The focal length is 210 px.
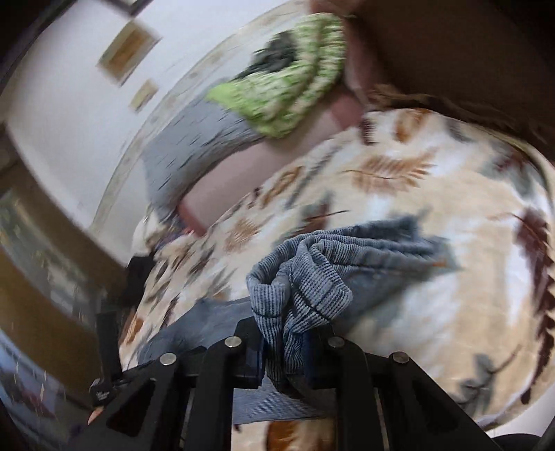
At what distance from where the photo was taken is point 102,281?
109.0 centimetres

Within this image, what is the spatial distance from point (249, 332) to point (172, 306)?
569 millimetres

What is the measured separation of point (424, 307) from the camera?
0.159m

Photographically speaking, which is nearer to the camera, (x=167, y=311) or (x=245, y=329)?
(x=245, y=329)

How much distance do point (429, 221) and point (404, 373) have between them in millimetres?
219

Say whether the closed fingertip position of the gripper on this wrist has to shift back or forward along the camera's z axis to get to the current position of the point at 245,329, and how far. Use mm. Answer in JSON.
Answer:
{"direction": "back", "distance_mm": 41}

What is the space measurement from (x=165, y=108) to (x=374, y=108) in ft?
2.958

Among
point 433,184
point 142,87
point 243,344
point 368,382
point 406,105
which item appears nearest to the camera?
point 368,382

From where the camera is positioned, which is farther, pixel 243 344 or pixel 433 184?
pixel 433 184

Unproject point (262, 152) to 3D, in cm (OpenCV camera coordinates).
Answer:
(-6.1, -30.4, 65.1)

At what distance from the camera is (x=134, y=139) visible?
32.50 inches

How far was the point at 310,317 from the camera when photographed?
0.089 metres

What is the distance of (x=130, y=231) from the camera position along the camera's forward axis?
1.186 meters

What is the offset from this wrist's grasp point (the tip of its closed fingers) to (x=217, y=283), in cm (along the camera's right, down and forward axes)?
(-14.7, 5.2, 33.6)

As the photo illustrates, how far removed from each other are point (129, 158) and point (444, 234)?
1.317 metres

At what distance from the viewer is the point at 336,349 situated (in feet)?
0.232

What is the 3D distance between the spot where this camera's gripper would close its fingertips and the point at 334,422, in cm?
14.1

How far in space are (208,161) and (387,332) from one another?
0.733 m

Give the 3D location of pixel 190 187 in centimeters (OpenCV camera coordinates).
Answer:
(-35.7, -22.6, 76.7)

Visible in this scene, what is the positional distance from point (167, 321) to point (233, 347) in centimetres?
55.9

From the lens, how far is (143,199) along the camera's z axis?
1045 millimetres

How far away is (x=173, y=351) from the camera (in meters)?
0.327

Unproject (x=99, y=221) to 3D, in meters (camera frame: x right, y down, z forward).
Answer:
(-1.316, -0.167, 1.121)

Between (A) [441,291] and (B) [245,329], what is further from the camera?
(A) [441,291]

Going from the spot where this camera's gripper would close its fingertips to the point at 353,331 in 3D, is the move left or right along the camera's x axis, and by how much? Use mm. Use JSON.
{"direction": "right", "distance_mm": 73}

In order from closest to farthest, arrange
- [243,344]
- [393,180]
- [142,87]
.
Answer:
[243,344], [393,180], [142,87]

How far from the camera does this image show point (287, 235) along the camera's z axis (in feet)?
1.325
